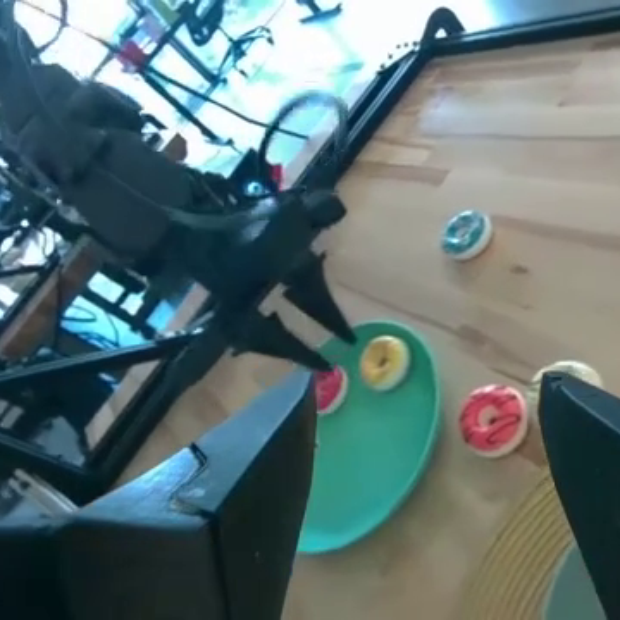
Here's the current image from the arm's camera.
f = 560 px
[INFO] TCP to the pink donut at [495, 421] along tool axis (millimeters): 231
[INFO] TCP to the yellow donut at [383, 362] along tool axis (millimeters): 330
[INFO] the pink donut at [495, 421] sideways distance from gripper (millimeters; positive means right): 62
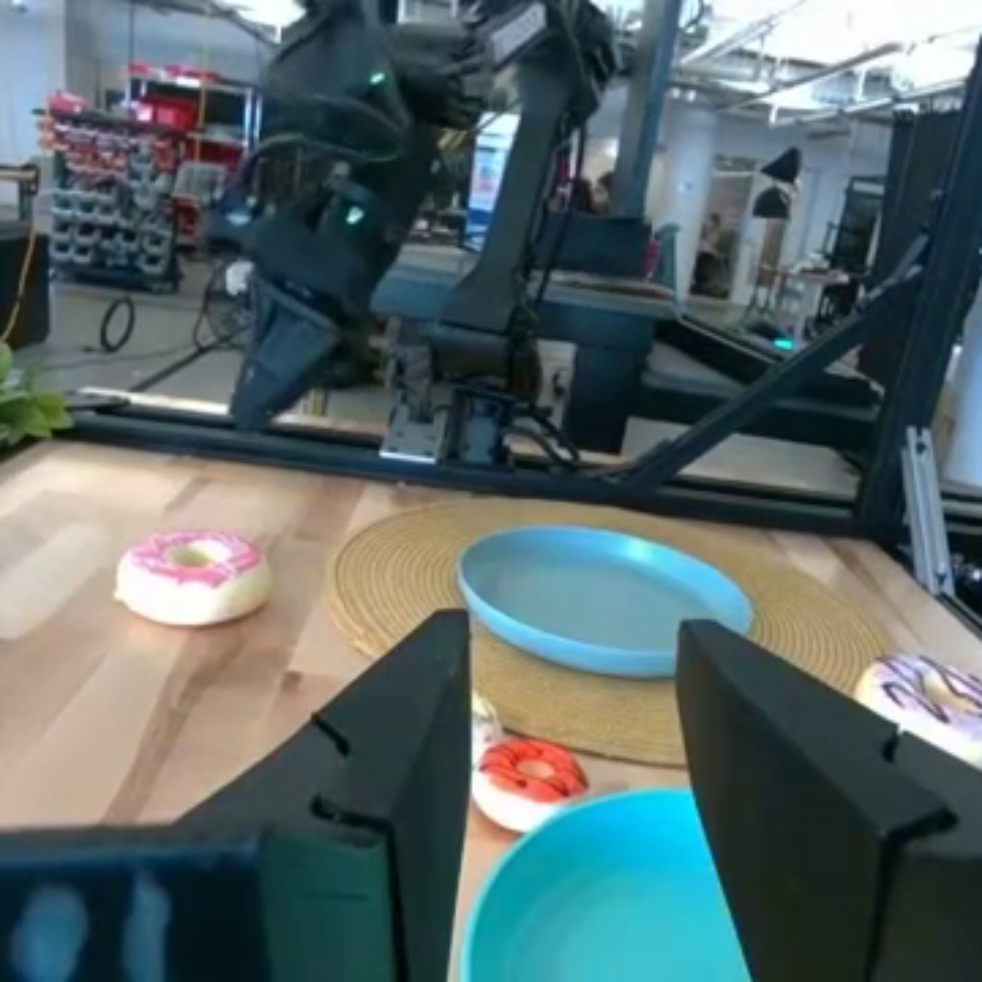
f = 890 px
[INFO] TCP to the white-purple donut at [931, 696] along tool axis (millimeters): 277
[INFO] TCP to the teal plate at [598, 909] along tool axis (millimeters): 139
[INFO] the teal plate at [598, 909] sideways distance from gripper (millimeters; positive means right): 21
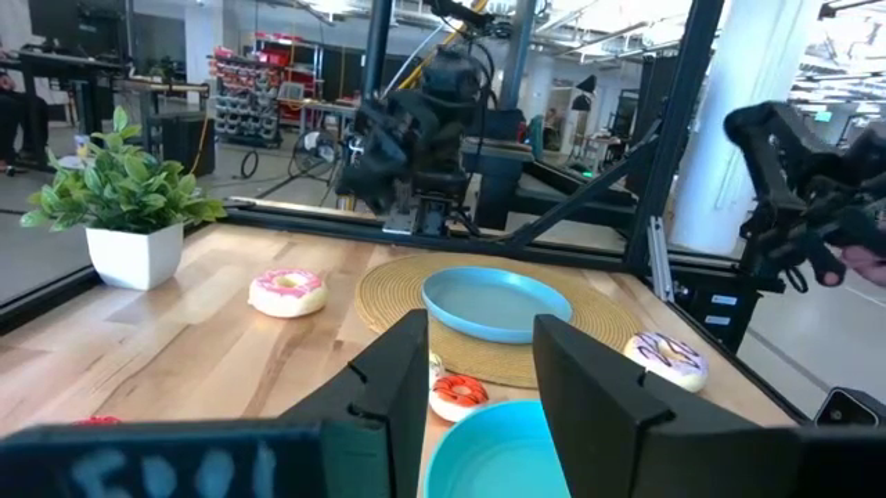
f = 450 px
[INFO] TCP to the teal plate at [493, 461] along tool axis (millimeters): 139
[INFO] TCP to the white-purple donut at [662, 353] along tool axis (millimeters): 277
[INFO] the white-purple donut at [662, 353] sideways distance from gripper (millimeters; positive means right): 197
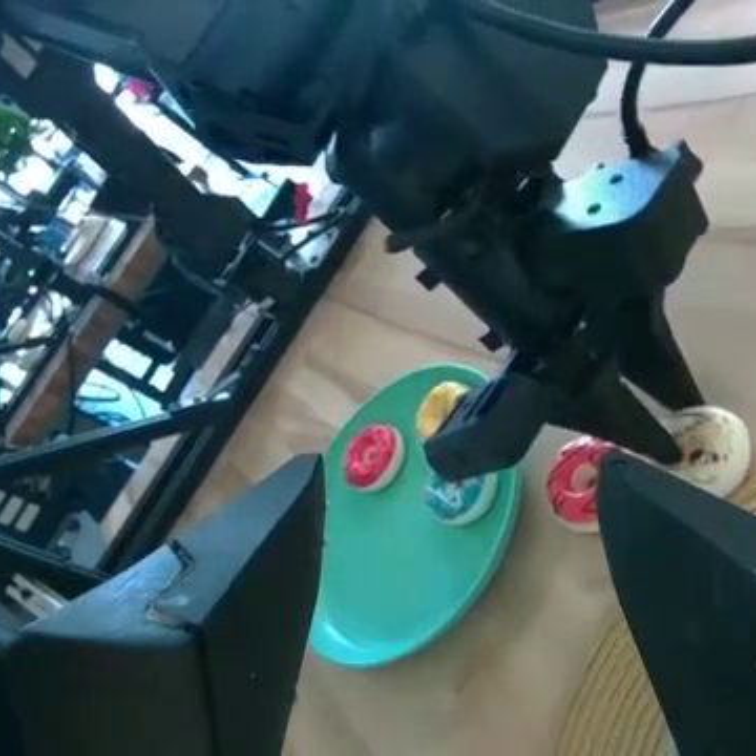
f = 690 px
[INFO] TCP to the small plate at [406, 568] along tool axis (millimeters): 254
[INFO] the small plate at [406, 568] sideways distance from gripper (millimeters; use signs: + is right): -14
